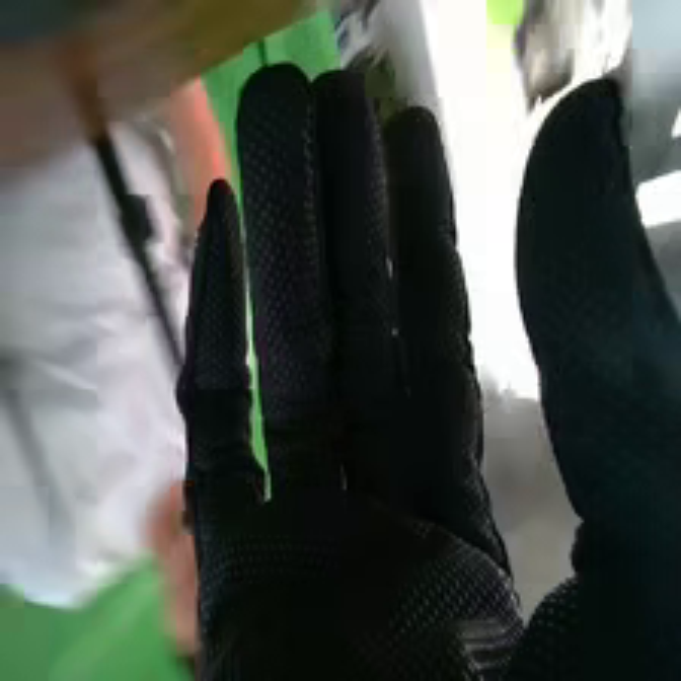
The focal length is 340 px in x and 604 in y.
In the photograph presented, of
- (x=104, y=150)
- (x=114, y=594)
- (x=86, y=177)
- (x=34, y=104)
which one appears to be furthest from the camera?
(x=114, y=594)

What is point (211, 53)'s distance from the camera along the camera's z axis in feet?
1.224

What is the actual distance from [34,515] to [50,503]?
0.072ft

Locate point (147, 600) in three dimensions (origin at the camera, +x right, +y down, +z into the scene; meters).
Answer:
(-0.679, 0.510, 1.177)

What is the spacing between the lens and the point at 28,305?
53.6cm

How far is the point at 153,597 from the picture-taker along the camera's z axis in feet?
3.898

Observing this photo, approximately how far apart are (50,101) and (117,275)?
0.364 m

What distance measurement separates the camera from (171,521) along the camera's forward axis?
2.355 feet

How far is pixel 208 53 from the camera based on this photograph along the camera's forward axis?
1.214 feet

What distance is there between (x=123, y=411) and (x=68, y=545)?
16.5 cm

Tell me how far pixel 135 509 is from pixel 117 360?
0.178 m

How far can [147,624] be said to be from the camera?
3.845 ft

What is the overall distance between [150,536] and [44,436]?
0.214 meters

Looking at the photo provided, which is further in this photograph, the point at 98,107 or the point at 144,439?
the point at 144,439

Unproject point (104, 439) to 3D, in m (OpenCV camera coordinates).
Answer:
(-0.447, 0.107, 0.637)

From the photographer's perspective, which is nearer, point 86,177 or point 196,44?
point 196,44

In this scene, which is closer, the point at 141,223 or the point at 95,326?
the point at 141,223

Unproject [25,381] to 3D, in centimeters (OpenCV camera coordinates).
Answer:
(-52.0, 4.0, 55.6)

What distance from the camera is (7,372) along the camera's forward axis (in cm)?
54.1

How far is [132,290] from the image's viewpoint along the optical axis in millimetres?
622

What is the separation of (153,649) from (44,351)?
0.872m

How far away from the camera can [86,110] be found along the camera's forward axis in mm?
312

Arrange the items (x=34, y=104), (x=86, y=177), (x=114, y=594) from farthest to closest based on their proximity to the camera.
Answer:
(x=114, y=594), (x=86, y=177), (x=34, y=104)
